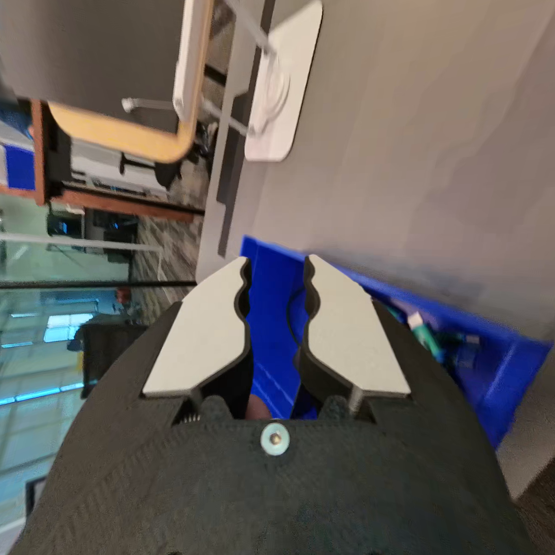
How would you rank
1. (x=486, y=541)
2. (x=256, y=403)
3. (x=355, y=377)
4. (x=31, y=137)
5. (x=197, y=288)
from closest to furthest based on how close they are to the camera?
(x=486, y=541) → (x=355, y=377) → (x=197, y=288) → (x=256, y=403) → (x=31, y=137)

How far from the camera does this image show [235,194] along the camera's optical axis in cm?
55.8

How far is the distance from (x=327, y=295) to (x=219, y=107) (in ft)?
9.258

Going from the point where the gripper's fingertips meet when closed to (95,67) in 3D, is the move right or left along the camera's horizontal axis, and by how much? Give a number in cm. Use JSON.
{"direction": "left", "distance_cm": 26.1}

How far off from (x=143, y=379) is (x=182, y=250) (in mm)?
3330

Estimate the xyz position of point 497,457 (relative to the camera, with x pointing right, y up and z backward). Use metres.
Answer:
(0.182, -0.149, -0.193)

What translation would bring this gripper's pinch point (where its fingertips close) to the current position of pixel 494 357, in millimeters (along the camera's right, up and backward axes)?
(180, -76, -50)

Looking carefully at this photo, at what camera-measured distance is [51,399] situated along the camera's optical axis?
14.958ft

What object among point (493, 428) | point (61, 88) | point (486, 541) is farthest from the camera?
point (61, 88)

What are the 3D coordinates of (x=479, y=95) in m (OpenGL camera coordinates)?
(0.178, 0.160, -0.205)

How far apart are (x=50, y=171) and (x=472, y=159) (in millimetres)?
1803

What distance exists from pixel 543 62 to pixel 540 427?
0.275 metres

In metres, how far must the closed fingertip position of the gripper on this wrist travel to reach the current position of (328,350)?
0.079

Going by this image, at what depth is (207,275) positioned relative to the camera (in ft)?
2.257

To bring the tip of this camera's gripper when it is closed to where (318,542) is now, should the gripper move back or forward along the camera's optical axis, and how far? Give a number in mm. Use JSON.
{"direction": "back", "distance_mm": 106}

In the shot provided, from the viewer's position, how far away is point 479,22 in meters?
0.205

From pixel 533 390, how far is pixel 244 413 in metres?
0.220

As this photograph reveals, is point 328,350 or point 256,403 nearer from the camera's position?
point 328,350

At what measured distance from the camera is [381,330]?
3.13 inches

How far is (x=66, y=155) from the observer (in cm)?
127.6

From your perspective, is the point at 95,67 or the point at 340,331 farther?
the point at 95,67

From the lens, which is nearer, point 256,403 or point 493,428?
point 256,403

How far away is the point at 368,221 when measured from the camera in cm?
28.6

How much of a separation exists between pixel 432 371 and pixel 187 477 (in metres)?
0.066

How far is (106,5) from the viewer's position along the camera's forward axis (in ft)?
1.018

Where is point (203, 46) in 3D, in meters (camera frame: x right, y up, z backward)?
(-0.098, 0.305, -0.307)

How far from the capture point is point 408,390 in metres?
0.062
